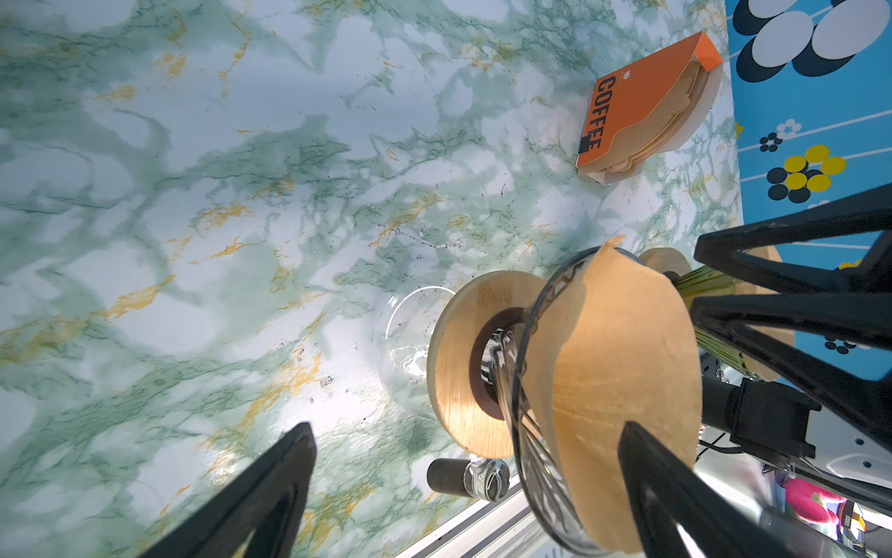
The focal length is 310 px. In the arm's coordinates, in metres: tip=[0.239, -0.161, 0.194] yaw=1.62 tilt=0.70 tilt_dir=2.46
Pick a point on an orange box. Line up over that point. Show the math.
Orange box: at (652, 101)
Spot straight below the gripper: (350, 332)
Error right in the picture ≈ 0.267 m
Error up in the picture ≈ 0.202 m
Picture right, in the arm's axes = (cos(yaw), sin(yaw)) = (cos(1.62), sin(1.62)) = (-0.049, 0.999)
Picture up, in the arm's axes = (-sin(yaw), cos(yaw)) = (-0.999, -0.049)
Move = error right × picture right + error up × picture up = 0.267 × (-0.049, 0.999) + 0.202 × (-0.999, -0.049) = (-0.215, 0.257) m
Target = tip + move = (0.239, -0.161) + (-0.215, 0.257) = (0.024, 0.096) m
Distance to move = √((-0.215)² + 0.257²) = 0.335 m
Lined up to begin with (within 0.02 m)? 0.335 ≥ 0.02, so no
